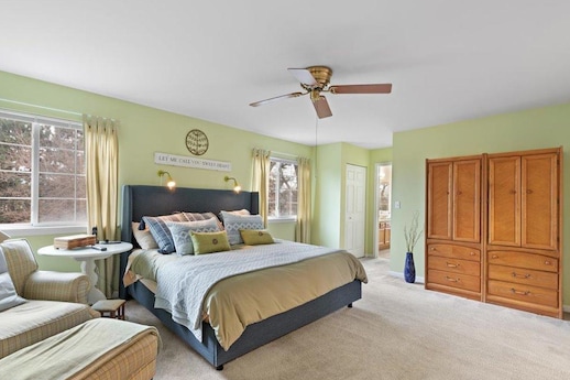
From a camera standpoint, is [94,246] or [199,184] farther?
[199,184]

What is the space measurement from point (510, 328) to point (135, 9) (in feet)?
14.6

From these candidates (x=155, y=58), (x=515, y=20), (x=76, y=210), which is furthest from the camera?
(x=76, y=210)

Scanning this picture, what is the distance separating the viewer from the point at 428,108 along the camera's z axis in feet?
13.2

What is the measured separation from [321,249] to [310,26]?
2374 millimetres

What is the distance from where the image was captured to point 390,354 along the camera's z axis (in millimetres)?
2510

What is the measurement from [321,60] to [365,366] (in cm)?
261

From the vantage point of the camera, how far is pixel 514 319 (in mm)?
3388

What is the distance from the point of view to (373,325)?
3.07 m

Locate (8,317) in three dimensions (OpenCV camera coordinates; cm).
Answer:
(-188, 87, 175)

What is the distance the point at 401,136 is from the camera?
17.1ft

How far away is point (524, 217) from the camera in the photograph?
373cm

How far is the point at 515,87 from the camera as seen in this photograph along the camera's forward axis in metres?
3.34

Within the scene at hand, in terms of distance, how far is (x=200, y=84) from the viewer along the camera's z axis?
3.14 meters

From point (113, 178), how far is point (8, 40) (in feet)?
5.34

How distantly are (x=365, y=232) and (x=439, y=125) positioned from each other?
303 cm

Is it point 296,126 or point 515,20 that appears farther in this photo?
point 296,126

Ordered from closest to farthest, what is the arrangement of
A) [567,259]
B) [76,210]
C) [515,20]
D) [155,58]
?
[515,20], [155,58], [76,210], [567,259]

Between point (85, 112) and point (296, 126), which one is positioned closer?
point (85, 112)

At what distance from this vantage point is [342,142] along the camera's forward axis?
20.0 ft

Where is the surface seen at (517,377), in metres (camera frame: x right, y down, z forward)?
(1.74, 1.42, 2.26)

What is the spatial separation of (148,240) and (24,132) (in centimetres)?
177

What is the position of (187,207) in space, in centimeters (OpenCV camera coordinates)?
(-145, 27, 412)
